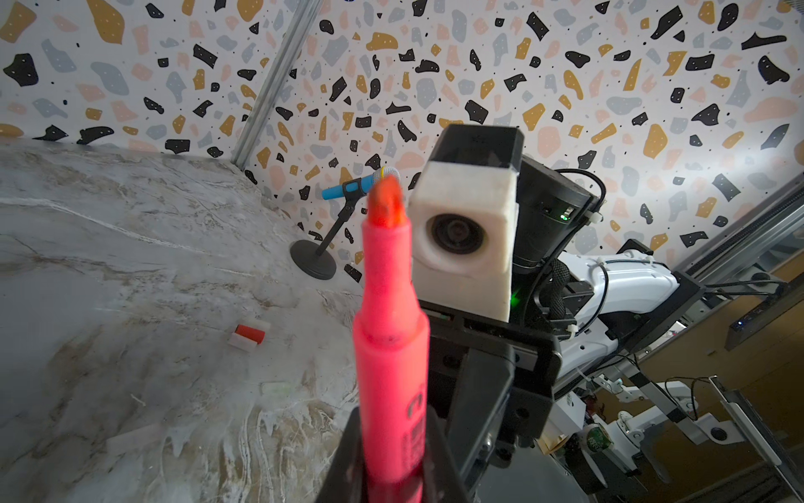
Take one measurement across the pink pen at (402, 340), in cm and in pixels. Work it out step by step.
Real size ≈ 1.5 cm
Edge pixels: (354, 340), (429, 340)
Apparent size = 429 - 354 = 75 px
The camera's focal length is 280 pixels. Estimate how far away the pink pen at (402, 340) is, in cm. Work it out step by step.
Distance = focal length · real size / apparent size = 280 · 1.5 / 75 = 5.6 cm
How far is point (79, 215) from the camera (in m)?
0.38
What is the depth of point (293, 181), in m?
0.80
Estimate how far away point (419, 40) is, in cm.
63.3
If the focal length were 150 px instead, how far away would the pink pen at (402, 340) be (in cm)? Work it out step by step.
Distance = focal length · real size / apparent size = 150 · 1.5 / 75 = 3.0 cm
